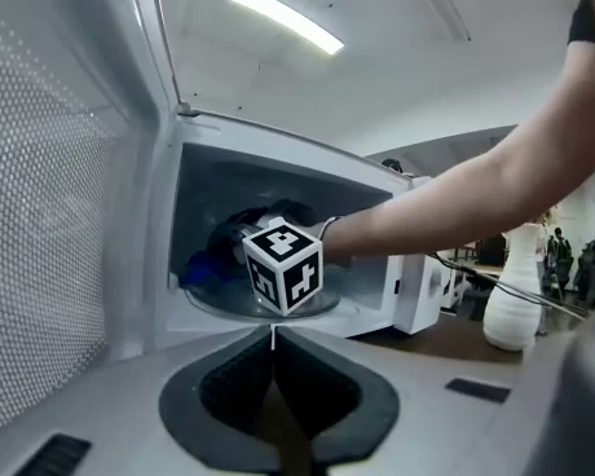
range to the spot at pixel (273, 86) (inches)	122
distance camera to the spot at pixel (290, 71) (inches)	109
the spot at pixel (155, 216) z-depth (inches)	5
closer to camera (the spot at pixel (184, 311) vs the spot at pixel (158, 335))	spot at pixel (158, 335)
